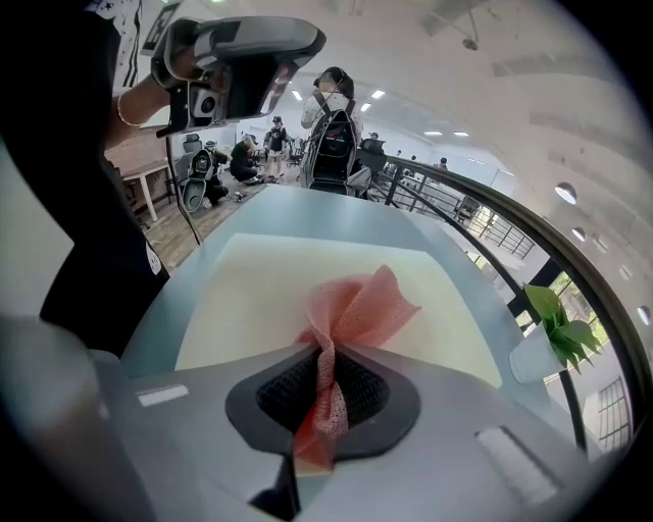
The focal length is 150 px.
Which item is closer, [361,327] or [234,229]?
[361,327]

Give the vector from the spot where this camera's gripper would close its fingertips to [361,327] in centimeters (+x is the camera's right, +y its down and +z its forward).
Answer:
(3.6, -0.4, 0.8)

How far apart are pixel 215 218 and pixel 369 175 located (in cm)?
202.3

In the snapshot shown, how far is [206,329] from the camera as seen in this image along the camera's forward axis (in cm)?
14.8

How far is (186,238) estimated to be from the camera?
1.418m

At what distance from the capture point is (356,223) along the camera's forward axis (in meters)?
0.454

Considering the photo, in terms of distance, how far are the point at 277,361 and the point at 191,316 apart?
0.161 m

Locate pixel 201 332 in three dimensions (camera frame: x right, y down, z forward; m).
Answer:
(-0.144, 0.079, 0.143)

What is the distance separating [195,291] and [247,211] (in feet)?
0.945

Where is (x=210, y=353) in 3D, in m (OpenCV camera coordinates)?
(-0.123, 0.095, 0.130)

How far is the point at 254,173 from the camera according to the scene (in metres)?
2.852

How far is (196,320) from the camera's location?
15.2 centimetres

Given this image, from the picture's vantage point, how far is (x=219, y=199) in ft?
7.350

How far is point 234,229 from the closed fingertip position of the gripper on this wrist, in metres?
0.324

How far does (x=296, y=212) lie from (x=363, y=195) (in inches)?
58.37

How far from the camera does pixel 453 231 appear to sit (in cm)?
332.2

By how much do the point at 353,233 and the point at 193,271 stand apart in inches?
14.20

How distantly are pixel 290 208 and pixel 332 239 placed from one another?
0.191 metres

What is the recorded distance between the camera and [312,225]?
0.393 meters

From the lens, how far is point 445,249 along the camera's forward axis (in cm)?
45.9

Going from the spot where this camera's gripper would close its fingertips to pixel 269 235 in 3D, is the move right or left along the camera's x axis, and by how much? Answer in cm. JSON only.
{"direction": "left", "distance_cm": 11.6}

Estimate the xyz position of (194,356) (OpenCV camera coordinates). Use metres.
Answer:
(-0.141, 0.098, 0.122)
